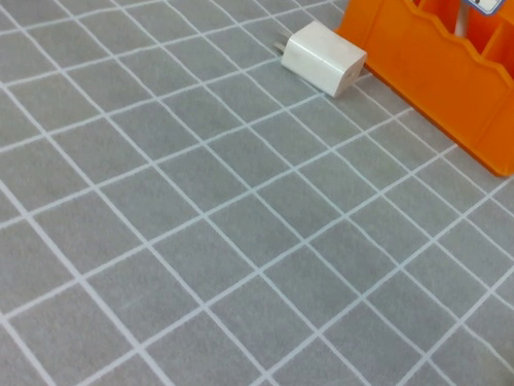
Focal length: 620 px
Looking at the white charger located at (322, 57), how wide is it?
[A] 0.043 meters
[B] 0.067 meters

A

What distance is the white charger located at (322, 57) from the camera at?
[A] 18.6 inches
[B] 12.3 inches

A

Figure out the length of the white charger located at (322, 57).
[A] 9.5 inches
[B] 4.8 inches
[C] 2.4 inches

C

